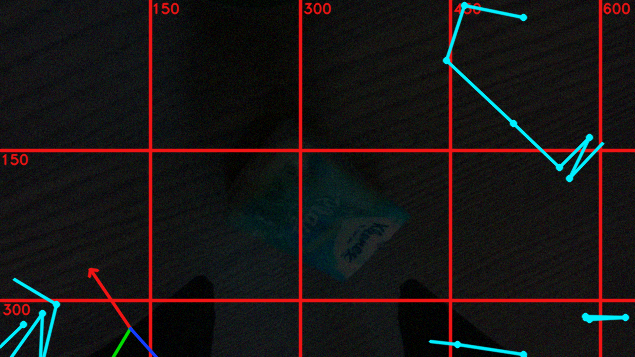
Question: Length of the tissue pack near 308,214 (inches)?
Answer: That's around 3.0 in.

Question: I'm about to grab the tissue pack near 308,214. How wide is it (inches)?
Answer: About 2.0 in.

